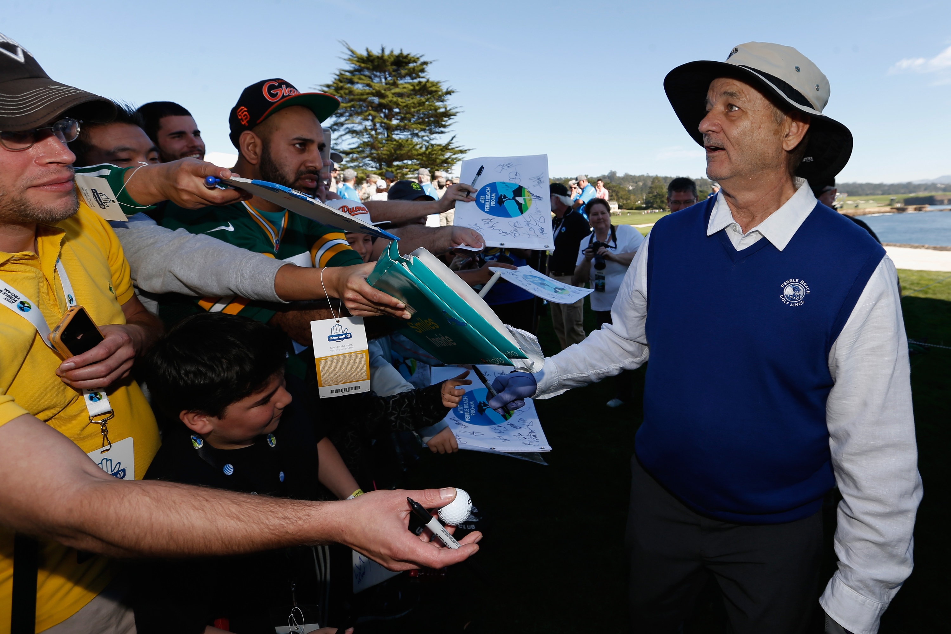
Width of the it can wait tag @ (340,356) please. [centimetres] 9.8 cm or so.
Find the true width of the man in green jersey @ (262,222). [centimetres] I'd estimate 53.9 cm.
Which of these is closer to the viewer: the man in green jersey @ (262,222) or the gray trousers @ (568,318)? The man in green jersey is closer.
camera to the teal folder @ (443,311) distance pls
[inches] That's 36.6 in.
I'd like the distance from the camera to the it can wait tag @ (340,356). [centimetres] Estimated at 110.9 cm.
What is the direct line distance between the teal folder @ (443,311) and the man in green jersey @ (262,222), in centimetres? roughly 58.0 cm
